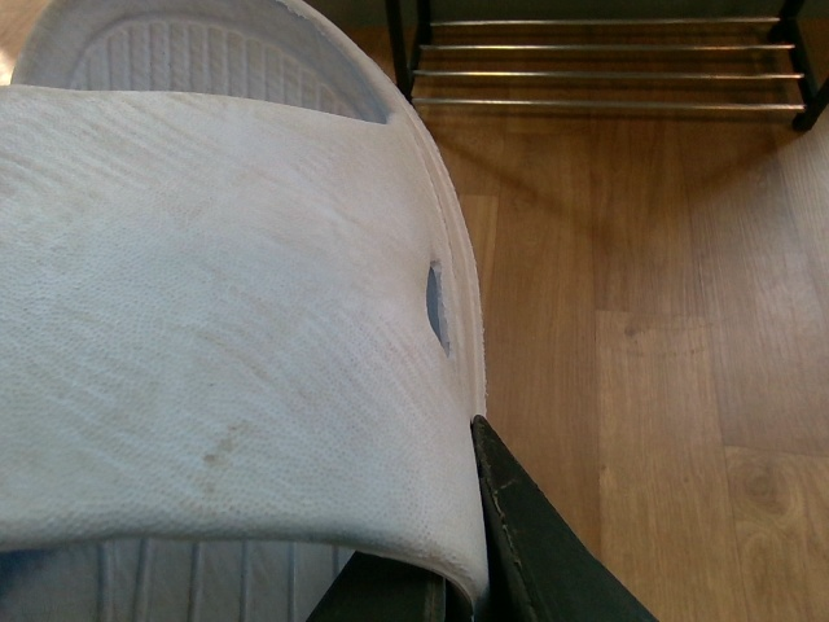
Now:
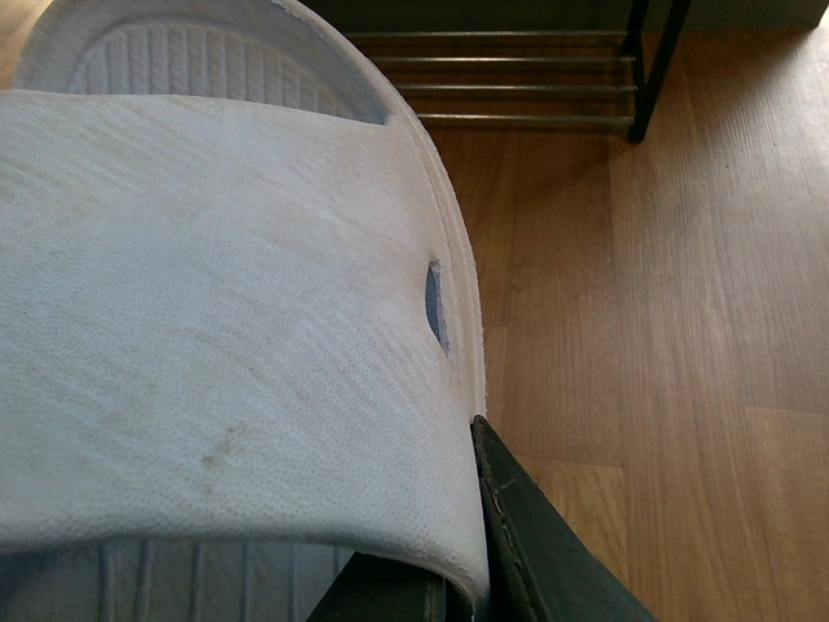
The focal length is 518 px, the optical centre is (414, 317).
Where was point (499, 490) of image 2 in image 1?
on the gripper
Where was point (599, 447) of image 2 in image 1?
[599, 447]
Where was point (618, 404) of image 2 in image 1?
[618, 404]
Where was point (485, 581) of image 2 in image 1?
on the gripper
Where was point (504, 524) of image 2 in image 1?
on the gripper
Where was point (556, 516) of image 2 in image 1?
on the gripper
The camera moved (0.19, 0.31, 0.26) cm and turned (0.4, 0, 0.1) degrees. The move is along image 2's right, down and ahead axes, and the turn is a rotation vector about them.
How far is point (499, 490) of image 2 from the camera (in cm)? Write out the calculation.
Match in image 1: it moves with the camera, so can't triangulate
Depth by eye ≈ 7.1 cm
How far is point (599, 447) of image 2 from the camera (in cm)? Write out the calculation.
Match in image 1: (599, 447)
Lens distortion: small
Corrected for the turn = (599, 447) rotated by (-0.4, 0, -0.1) degrees = (600, 451)
Shift in y = 451 − 447 = 4 px, too small to triangulate
Depth by eye ≈ 47.8 cm
